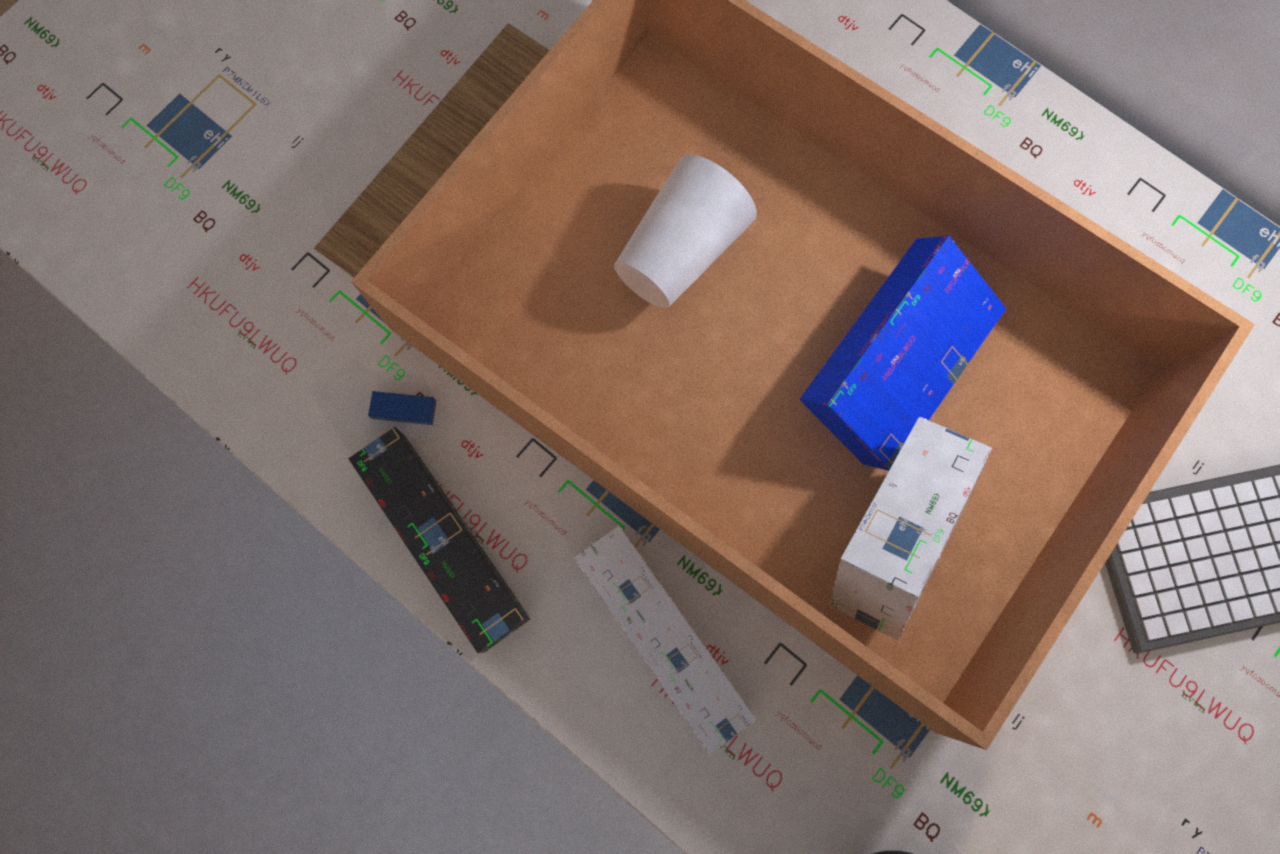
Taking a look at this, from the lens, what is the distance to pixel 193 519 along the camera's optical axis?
1757mm

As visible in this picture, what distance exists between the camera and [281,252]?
2.883ft

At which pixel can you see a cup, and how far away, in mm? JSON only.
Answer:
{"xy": [684, 230], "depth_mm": 794}

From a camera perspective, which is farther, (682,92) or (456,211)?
(682,92)

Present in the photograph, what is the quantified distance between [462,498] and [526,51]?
0.451 meters

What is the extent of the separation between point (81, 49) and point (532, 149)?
480mm

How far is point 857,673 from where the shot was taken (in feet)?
2.560

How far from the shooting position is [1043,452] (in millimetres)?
830

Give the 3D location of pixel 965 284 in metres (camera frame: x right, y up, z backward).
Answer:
(0.282, 0.123, -0.801)

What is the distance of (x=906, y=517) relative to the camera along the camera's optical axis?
705 mm

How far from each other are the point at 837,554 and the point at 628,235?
0.353m

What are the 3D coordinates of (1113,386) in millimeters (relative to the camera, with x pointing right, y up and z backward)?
(432, 37, -843)

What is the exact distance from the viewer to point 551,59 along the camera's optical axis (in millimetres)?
788

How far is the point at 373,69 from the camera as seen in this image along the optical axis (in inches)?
36.27

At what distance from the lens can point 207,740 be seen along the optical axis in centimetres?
167.0

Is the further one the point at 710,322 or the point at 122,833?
the point at 122,833

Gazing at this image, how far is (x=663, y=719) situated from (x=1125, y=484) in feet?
1.378
